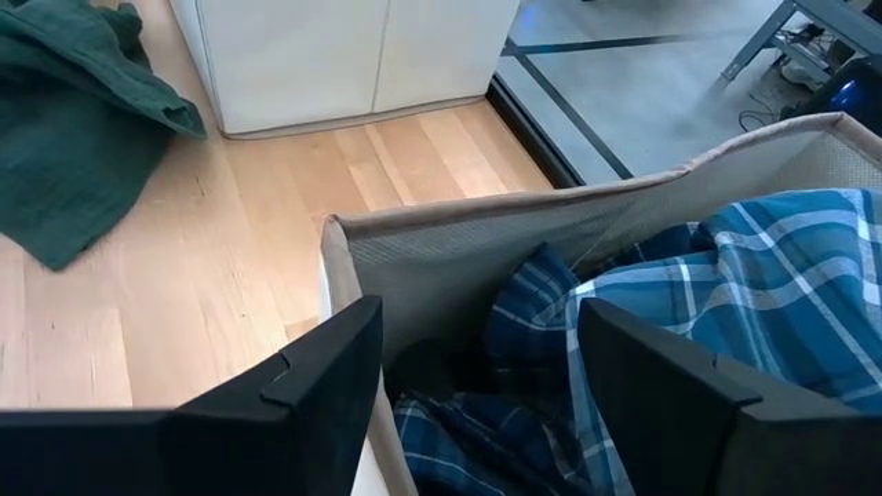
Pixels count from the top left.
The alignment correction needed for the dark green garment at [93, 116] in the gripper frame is 28.6 centimeters left and 3.2 centimeters up.
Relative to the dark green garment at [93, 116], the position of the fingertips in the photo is lower.
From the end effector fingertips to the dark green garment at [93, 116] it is 39.3 centimeters.
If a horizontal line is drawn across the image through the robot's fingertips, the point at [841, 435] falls below it.
